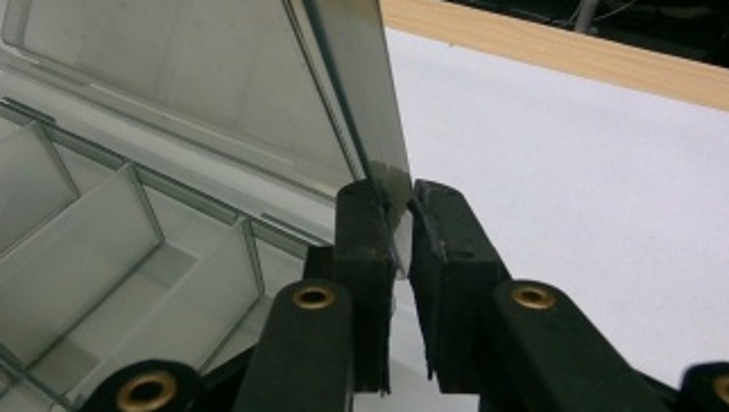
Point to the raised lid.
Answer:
(329, 57)

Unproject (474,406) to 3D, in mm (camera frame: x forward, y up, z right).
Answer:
(150, -60, 33)

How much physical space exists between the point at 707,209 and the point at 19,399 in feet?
0.849

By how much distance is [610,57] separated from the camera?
0.328 m

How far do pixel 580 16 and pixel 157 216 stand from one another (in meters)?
1.528

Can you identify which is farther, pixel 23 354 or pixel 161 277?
pixel 161 277

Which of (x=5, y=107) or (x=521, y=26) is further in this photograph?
(x=521, y=26)

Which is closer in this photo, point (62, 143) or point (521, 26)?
point (62, 143)

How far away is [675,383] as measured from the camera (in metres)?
0.153

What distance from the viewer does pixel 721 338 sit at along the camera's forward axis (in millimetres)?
165

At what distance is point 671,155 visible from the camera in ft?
0.746

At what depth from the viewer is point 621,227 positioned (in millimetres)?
198

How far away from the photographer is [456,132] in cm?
24.0

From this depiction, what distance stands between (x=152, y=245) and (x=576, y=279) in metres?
0.158

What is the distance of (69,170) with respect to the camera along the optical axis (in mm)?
191

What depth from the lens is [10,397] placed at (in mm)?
148

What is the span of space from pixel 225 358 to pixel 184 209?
0.050 meters

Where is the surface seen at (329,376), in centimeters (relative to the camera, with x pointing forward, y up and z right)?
(5.6, -1.9, -0.4)
